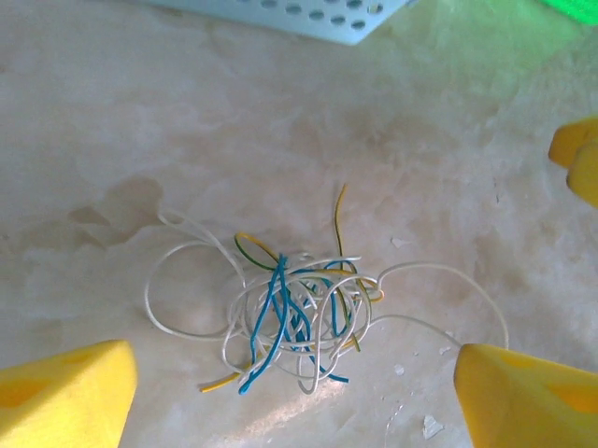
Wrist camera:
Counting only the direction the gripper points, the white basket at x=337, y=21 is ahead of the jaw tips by 0.177 m.
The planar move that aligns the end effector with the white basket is 0.024 m right and 0.087 m up.
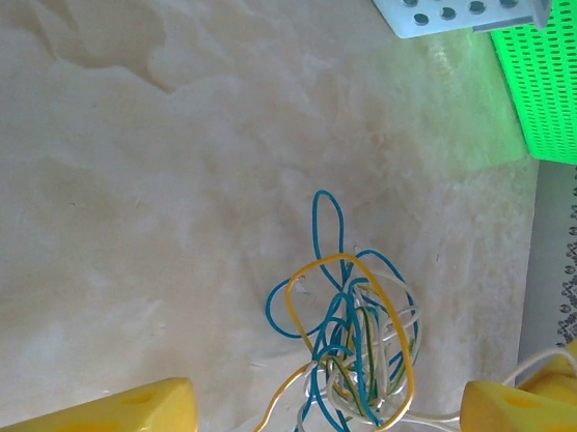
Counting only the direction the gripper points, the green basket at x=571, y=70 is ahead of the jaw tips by 0.317 m.
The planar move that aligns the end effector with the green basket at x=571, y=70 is 0.211 m right and 0.059 m up.
